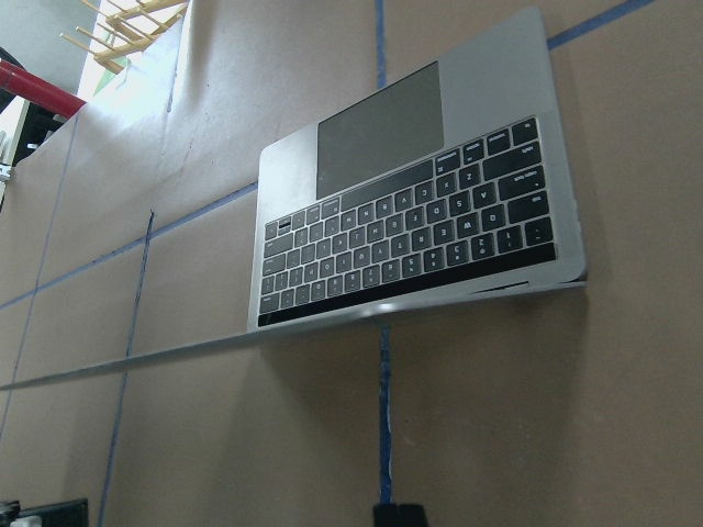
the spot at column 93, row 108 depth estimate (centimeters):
102.6
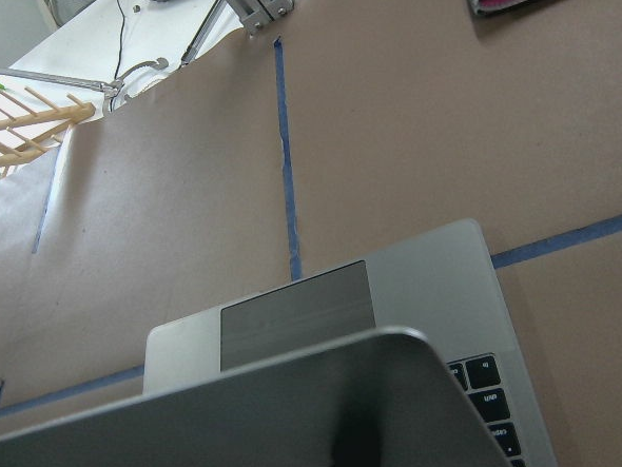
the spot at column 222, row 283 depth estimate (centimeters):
44.1
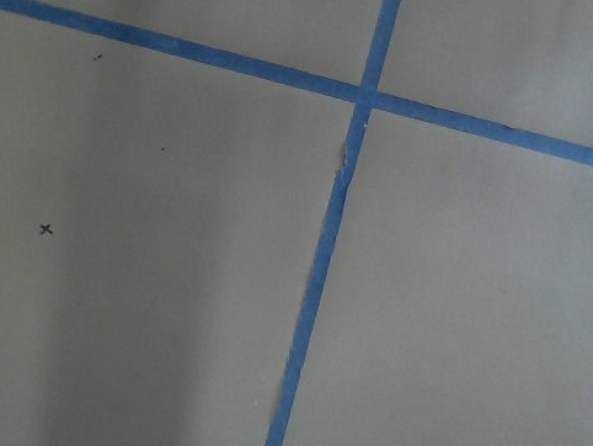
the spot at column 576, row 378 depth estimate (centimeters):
35.3
